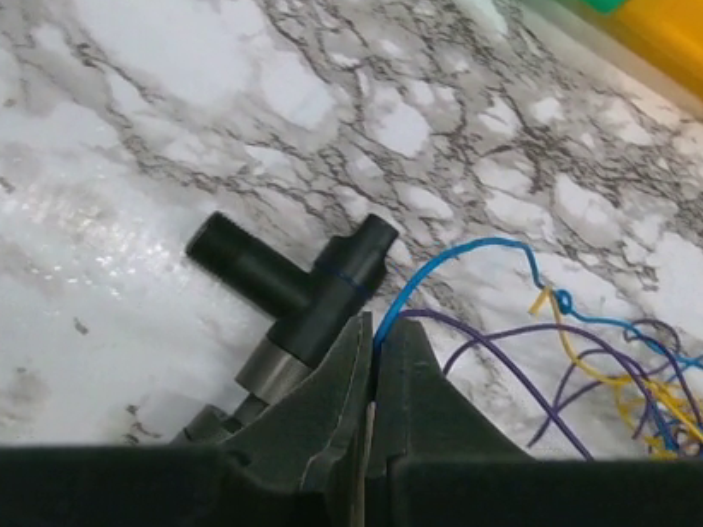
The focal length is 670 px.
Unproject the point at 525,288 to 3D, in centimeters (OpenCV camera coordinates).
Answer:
(7.4, 1.0, 27.8)

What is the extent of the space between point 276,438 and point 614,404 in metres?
0.239

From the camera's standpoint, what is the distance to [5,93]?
0.783 feet

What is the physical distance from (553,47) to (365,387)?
0.784 feet

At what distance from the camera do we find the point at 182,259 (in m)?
0.247

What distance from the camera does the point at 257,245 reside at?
9.28 inches

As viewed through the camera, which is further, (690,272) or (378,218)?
(690,272)

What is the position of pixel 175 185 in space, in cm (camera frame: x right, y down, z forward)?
(-6.3, -2.8, 24.9)

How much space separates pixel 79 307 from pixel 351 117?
121 mm

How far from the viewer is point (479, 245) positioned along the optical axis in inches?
10.79

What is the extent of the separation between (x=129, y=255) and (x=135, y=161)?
34 mm

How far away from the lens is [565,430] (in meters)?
0.276

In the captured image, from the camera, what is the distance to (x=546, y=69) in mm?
290

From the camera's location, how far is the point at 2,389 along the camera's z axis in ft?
0.757

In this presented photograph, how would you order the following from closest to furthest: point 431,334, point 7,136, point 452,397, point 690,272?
1. point 452,397
2. point 7,136
3. point 431,334
4. point 690,272

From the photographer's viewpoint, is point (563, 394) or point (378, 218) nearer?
point (378, 218)

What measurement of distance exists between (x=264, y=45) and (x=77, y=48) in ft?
0.216

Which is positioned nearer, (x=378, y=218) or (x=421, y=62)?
(x=378, y=218)

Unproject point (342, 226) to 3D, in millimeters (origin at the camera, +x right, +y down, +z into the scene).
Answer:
(-3, -14, 262)

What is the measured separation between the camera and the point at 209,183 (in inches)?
9.91

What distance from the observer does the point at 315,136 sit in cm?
26.3

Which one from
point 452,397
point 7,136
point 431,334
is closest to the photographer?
point 452,397

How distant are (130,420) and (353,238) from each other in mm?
99
